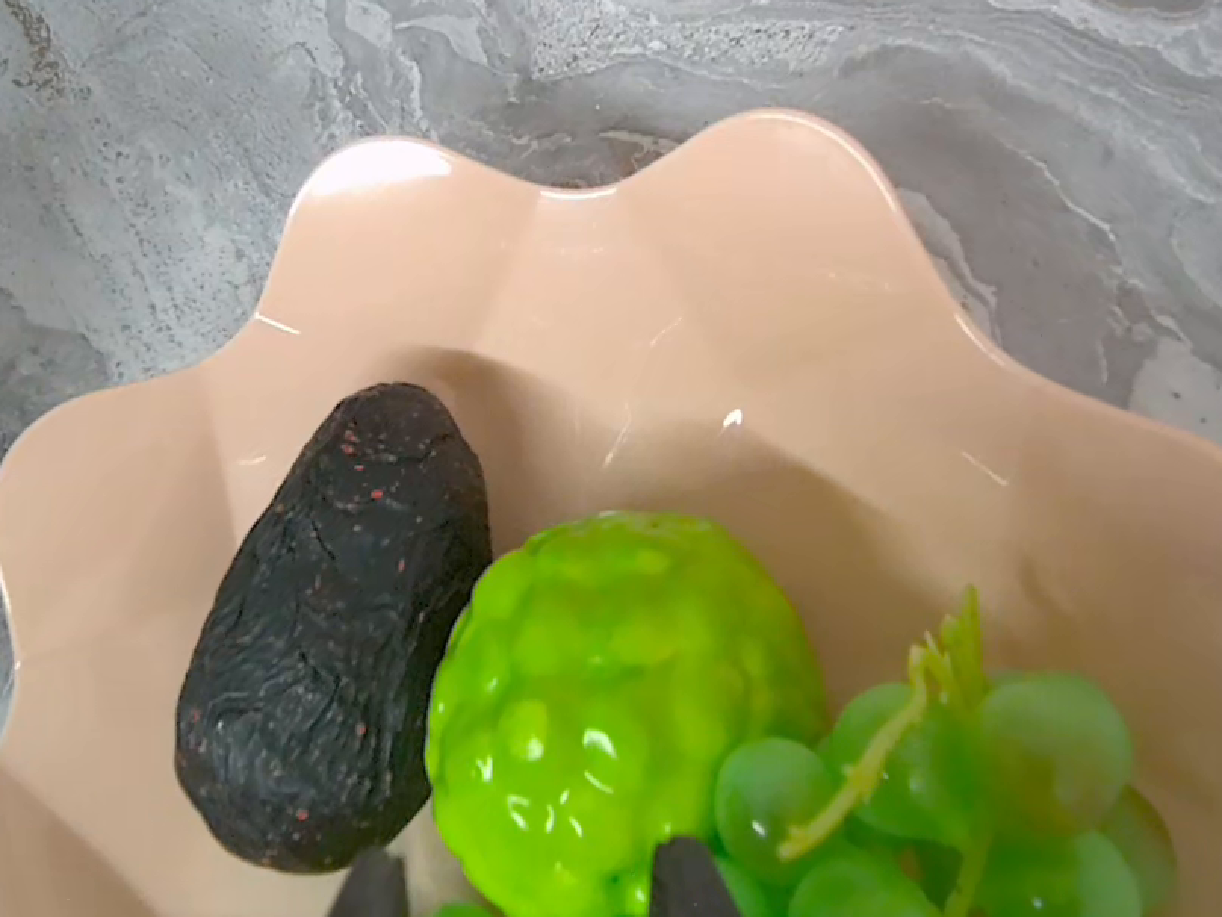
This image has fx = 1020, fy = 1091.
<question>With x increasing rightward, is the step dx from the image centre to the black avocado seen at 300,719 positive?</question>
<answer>No</answer>
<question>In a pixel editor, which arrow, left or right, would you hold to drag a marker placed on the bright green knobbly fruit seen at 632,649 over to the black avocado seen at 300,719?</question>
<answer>Left</answer>
